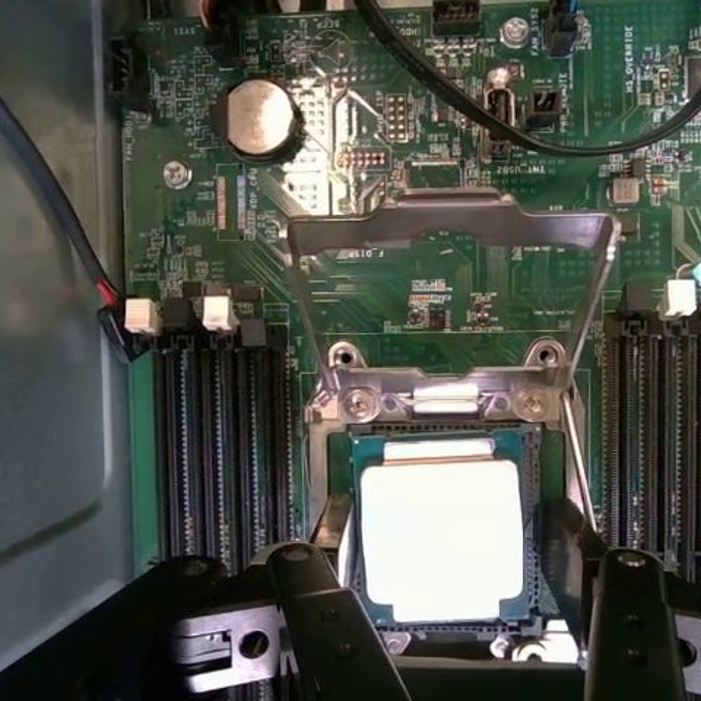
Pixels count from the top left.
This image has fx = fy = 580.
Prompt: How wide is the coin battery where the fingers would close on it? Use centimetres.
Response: 2.4 cm

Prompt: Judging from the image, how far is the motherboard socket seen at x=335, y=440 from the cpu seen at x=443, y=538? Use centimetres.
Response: 4.0 cm

